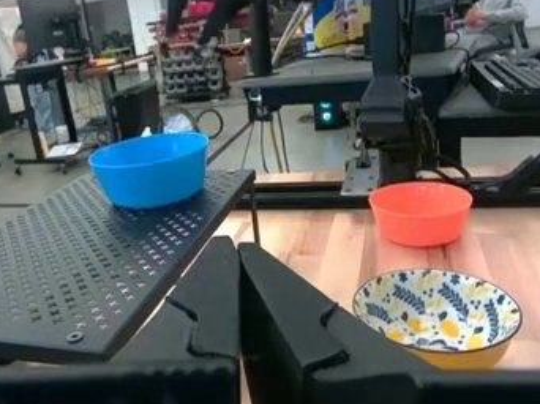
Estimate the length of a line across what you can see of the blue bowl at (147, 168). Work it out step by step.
Physical size ≈ 10.0 cm
Opposite edges: (98, 180), (205, 162)
Apparent size = √((205 - 98)² + (180 - 162)²) = 109 px
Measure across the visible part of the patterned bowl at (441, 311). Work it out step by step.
Physical size ≈ 10.6 cm
Opposite edges: (381, 276), (506, 350)
Apparent size = √((506 - 381)² + (350 - 276)²) = 145 px
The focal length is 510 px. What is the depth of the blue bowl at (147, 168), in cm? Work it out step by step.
Depth = focal length · physical size / apparent size = 510 · 10.0 / 109 = 46.8 cm
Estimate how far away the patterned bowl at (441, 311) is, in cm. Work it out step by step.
Depth = focal length · physical size / apparent size = 510 · 10.6 / 145 = 37.3 cm
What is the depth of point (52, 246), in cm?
42.4
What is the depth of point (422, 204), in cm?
58.1
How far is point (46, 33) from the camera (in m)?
3.88
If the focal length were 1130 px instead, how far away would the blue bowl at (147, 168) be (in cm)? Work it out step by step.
Depth = focal length · physical size / apparent size = 1130 · 10.0 / 109 = 103.7 cm
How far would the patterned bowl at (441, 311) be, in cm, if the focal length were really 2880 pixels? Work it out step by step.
Depth = focal length · physical size / apparent size = 2880 · 10.6 / 145 = 210.5 cm
